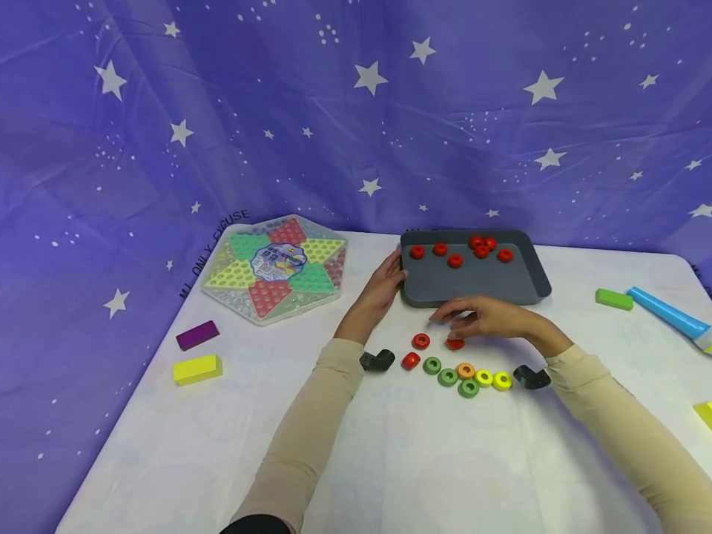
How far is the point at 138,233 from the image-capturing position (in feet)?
1.79

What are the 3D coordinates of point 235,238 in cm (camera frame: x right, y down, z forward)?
(-24.9, -6.7, 74.1)

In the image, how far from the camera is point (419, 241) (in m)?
0.69

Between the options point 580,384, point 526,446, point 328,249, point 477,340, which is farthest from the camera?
point 328,249

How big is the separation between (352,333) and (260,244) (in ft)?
1.03

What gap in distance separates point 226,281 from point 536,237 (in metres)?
0.63

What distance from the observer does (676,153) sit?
47.4cm

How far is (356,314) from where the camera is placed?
0.53m

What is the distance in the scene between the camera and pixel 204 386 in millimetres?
542

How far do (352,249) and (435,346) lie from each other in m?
0.28

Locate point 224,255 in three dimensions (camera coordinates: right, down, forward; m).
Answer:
(-0.261, -0.025, 0.709)

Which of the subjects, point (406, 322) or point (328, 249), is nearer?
point (406, 322)

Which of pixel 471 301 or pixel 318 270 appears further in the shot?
pixel 318 270

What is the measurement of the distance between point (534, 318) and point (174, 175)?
0.61m

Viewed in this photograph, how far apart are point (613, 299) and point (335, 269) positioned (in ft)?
1.76

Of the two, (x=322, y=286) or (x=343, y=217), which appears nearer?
(x=322, y=286)

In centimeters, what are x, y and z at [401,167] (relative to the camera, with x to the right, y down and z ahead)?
(8.1, -19.5, 59.6)

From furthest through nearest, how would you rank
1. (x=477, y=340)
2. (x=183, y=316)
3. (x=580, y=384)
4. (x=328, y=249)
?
(x=328, y=249) > (x=183, y=316) > (x=477, y=340) > (x=580, y=384)

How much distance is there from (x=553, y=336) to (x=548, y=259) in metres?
0.32

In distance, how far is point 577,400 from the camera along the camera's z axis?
39.6 centimetres

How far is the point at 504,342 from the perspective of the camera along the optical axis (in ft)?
1.84

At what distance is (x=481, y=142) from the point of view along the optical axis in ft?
1.65

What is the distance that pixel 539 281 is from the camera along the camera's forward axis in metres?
0.60
